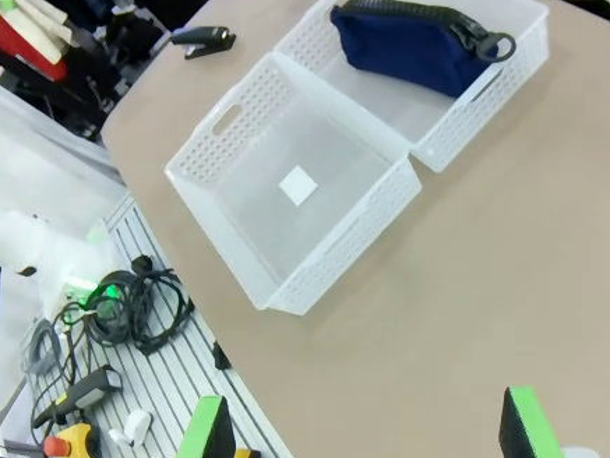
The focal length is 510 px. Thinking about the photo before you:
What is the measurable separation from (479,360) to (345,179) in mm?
264

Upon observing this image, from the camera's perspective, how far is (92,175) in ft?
7.004

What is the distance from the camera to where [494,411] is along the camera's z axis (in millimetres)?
401

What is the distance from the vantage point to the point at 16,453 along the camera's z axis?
1.156 m

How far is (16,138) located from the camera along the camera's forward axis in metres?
1.768

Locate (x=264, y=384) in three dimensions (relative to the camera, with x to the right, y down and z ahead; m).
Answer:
(-0.047, 0.170, 0.541)

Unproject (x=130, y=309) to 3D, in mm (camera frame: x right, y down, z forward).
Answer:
(-323, 143, 893)

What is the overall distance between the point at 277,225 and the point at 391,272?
0.171 meters

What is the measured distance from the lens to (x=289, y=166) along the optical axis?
64.7 cm

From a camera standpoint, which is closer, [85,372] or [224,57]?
[224,57]

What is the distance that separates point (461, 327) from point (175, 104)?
2.132ft

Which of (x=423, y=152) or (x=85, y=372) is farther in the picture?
(x=85, y=372)

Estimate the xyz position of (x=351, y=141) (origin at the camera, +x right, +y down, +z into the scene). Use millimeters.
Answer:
(54, -106, 608)

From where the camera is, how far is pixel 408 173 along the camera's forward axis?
1.606 feet

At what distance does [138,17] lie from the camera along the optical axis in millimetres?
3054

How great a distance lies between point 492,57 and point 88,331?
82.8 cm

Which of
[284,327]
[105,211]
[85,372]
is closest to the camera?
[284,327]

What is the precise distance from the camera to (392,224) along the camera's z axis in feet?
1.748

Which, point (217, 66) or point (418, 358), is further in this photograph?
point (217, 66)

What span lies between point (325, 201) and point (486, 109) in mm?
211

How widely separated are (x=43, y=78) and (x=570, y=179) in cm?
214.8

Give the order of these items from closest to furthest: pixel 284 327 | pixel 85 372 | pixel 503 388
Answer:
pixel 503 388 < pixel 284 327 < pixel 85 372

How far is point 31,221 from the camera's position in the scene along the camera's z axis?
0.876 meters
